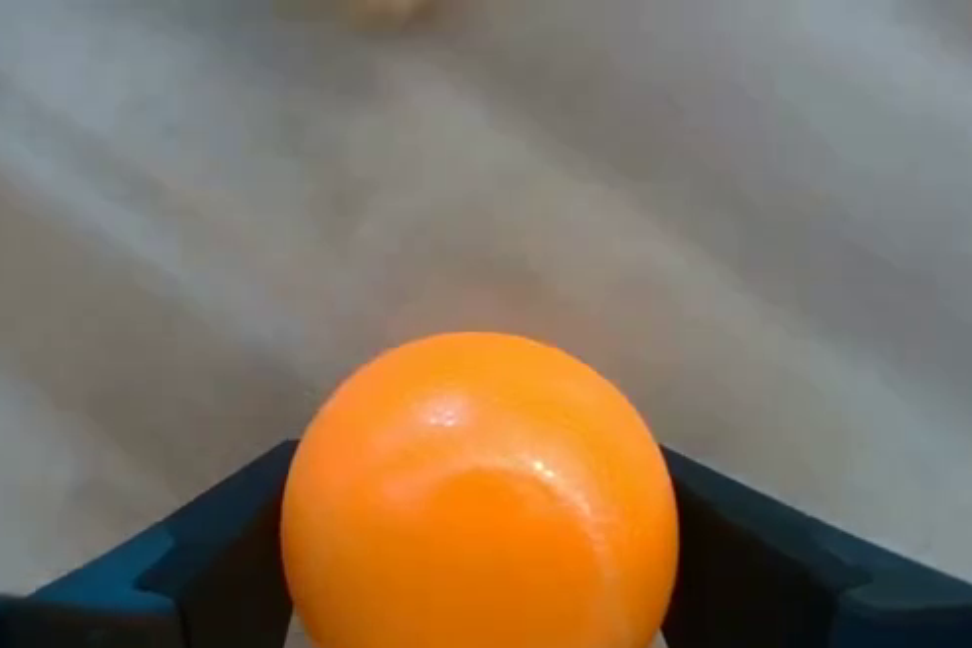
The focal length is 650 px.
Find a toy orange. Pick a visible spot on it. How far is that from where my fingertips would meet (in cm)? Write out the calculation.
Where the fingertips would meet: at (466, 470), depth ≈ 10.9 cm
Toy orange: at (481, 514), depth ≈ 7.0 cm
Ahead = object depth − fingertip depth = 7.0 − 10.9 = -3.9 cm
Right of the fingertips ≈ -0.2 cm
Down from the fingertips ≈ -0.2 cm
Total distance = √(ahead² + right² + down²) = √((-3.9)² + (-0.2)² + (-0.2)²) = 3.9 cm
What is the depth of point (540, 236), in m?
0.114
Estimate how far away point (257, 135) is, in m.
0.119
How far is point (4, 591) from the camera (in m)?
0.138
